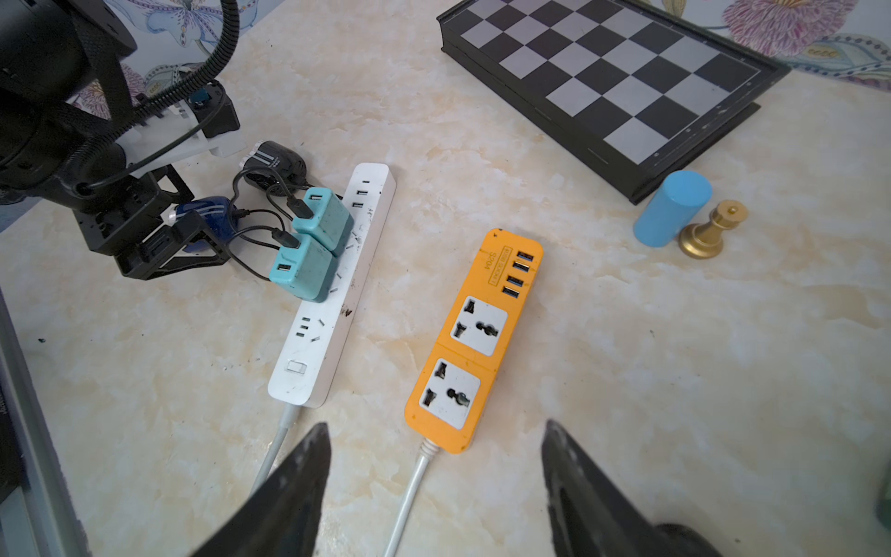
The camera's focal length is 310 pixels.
1. Wider than 0.09 m? I mean the orange power strip at (447, 403).
No.
2. Give the depth of the white power strip at (301, 378) relative to the camera.
0.25 m.
3. Could you estimate how far the orange power strip at (447, 403) is from the camera?
0.22 m.
4. How much length does the orange power strip at (447, 403) have?
0.16 m.
5. How far is the orange power strip at (447, 403) from the white power strip at (301, 378)?
0.12 m.
